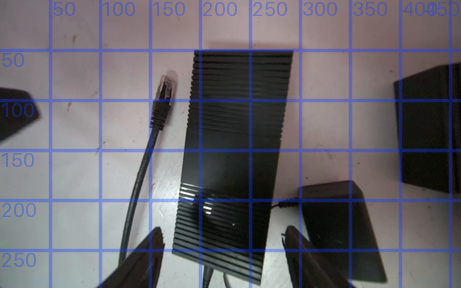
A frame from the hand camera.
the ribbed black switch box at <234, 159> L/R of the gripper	right
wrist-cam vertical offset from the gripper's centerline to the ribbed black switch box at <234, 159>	up by 2.8 cm
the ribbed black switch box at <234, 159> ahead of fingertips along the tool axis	3.3 cm
